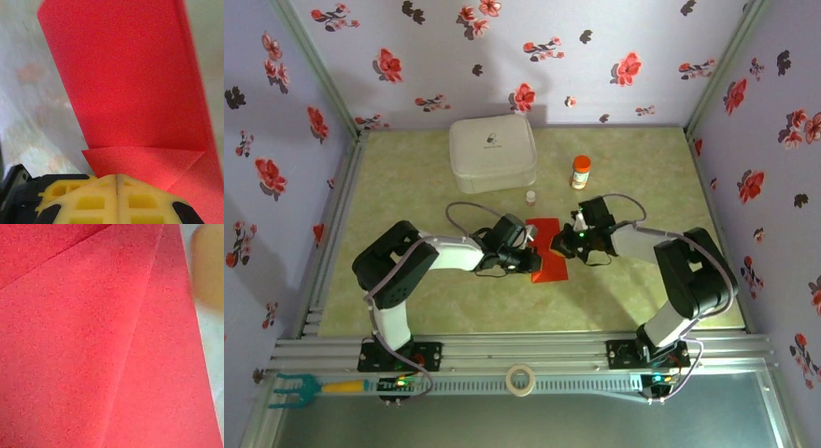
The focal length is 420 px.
### From where the camera sits, does point (161,432) lie nearer than point (47,229)?
no

### Say whether point (64,414) sits closer to the lens than point (167,299) does.
yes

### In this photo, does point (1,387) lie less than 40 millimeters from the point the shot was taken from?
no

